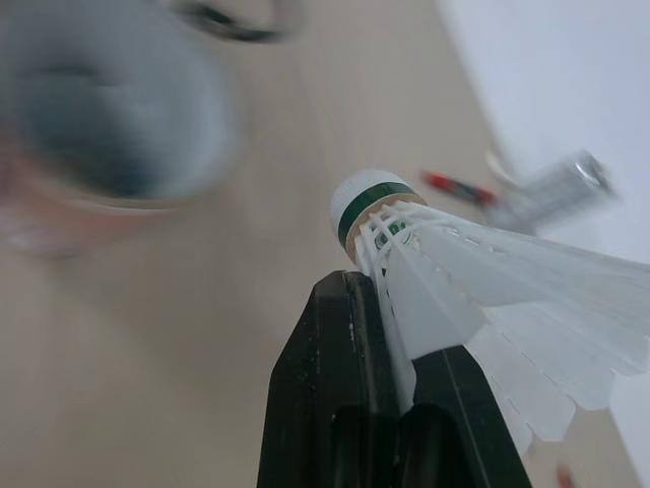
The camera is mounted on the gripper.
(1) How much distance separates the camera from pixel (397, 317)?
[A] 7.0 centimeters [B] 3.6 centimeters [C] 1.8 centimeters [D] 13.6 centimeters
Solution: [A] 7.0 centimeters
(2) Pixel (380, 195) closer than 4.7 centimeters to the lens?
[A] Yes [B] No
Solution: [B] No
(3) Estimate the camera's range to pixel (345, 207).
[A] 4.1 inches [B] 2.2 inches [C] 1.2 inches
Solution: [A] 4.1 inches
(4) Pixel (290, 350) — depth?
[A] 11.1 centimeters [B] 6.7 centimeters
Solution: [B] 6.7 centimeters
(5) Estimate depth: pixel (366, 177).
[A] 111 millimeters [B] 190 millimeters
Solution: [A] 111 millimeters
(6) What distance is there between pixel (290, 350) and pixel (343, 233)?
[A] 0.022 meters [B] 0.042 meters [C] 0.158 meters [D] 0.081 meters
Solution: [B] 0.042 meters
